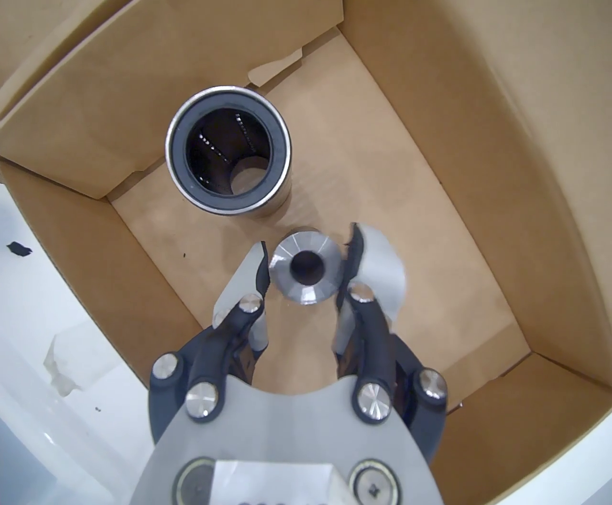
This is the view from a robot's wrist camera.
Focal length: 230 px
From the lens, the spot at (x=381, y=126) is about 0.144 meters away.
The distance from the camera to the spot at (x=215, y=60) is 0.121 meters.
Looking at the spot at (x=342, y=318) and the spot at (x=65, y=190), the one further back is the spot at (x=65, y=190).
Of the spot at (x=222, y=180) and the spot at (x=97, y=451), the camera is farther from the spot at (x=97, y=451).
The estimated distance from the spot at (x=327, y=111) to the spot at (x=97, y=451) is 0.344 meters.
